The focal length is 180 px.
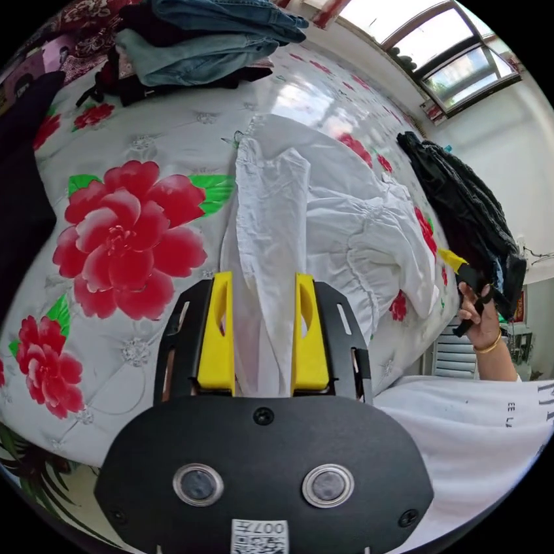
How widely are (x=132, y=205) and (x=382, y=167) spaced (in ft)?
1.883

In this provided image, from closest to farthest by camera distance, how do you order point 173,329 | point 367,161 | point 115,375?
point 173,329 < point 115,375 < point 367,161

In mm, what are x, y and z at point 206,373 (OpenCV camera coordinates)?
(-27, 37, 62)

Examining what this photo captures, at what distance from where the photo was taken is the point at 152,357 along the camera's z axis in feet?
0.475

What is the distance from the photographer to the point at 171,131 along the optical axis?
0.603 ft

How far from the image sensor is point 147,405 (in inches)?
5.09

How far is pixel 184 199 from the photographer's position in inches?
7.15

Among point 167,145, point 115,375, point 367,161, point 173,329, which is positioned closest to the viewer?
point 173,329

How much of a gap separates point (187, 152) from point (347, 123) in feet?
1.576

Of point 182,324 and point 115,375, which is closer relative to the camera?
point 182,324

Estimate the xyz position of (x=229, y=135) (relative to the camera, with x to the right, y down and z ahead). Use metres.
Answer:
(-0.070, -0.215, 0.223)

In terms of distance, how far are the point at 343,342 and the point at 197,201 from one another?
20.0cm

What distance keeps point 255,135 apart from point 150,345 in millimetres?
321

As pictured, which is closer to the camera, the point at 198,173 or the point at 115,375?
the point at 115,375

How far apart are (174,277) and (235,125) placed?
25.7 cm

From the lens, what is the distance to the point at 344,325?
0.086 m

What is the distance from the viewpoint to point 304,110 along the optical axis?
32.6cm

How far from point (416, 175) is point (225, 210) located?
83.2 cm

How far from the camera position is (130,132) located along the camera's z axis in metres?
0.155

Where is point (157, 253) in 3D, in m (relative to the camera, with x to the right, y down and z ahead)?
(-0.121, -0.024, 0.162)

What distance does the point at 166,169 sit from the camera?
175 mm

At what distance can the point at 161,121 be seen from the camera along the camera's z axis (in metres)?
0.178

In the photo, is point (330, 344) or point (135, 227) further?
point (135, 227)
